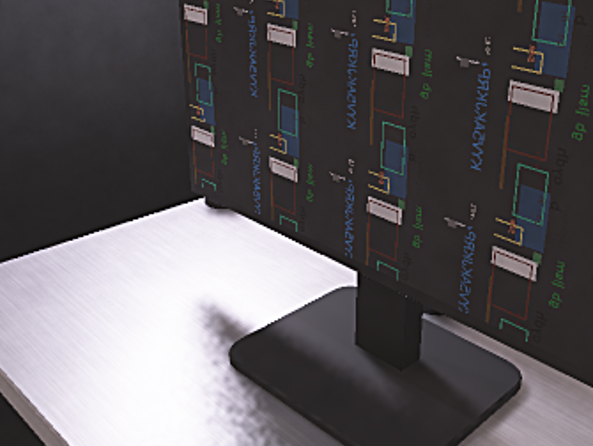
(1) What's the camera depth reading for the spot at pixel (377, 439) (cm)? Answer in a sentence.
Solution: The camera is 56.6 centimetres from the spot at pixel (377, 439).
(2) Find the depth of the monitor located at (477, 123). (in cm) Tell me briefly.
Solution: 48.5 centimetres or so.
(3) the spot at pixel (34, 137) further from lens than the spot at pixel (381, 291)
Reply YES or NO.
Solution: YES
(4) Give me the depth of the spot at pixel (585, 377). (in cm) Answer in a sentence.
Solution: The camera is 48.5 centimetres from the spot at pixel (585, 377).
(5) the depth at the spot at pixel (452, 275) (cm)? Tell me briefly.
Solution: 54.6 centimetres from the camera.
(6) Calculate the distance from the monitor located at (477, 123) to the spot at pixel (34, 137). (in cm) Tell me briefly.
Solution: Somewhere around 81.9 centimetres.
